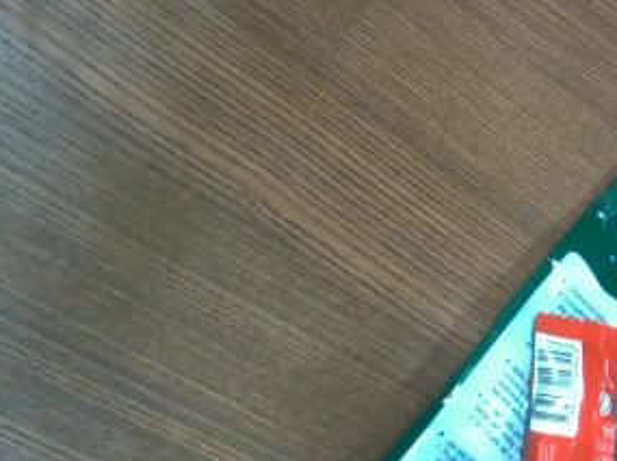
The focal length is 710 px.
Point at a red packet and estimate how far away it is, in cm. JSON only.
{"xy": [572, 420], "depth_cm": 22.8}
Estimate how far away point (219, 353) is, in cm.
22.9
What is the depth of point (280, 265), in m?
0.232
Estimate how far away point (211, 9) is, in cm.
22.6
